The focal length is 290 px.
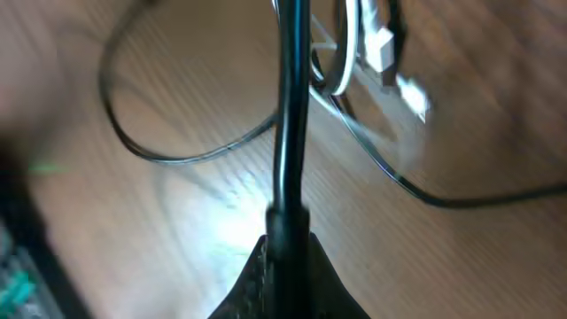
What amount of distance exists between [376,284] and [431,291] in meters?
0.035

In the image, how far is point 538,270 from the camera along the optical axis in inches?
6.90

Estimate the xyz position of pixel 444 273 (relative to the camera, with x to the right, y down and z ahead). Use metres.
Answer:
(0.109, 0.077, 0.191)

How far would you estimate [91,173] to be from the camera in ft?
0.955

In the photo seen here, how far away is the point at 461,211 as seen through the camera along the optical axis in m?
0.189

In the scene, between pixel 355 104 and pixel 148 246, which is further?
pixel 148 246

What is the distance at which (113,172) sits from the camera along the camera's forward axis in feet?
0.925

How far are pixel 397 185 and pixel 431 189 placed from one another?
22mm

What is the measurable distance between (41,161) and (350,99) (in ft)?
1.102

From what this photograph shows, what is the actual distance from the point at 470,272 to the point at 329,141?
128 millimetres

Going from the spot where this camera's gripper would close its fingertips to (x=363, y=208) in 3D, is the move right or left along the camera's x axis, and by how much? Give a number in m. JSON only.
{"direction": "right", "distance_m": 0.060}

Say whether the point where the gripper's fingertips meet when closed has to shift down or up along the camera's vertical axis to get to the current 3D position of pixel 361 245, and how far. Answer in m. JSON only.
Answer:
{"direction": "down", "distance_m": 0.029}

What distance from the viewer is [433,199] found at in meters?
0.194

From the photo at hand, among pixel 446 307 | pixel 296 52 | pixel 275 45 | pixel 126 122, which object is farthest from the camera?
pixel 126 122

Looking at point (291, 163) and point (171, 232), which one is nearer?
point (291, 163)

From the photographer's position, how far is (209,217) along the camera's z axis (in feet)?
0.812

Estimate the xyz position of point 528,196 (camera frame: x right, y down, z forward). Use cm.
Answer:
(15.5, 2.4, 17.8)

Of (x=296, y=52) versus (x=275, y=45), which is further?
(x=275, y=45)

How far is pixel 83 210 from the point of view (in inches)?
11.55

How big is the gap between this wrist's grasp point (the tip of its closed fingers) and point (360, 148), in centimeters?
13.6

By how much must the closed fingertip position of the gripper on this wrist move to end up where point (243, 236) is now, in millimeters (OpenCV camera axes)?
(-31, 29, 142)

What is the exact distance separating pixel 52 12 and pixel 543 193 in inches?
18.65

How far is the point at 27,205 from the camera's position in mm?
320

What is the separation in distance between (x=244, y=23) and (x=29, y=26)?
0.272 metres

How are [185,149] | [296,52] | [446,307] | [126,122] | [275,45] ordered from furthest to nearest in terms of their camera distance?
[126,122] → [185,149] → [275,45] → [446,307] → [296,52]

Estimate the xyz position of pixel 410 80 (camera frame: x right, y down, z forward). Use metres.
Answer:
(0.091, -0.055, 0.201)

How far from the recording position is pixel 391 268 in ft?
0.660
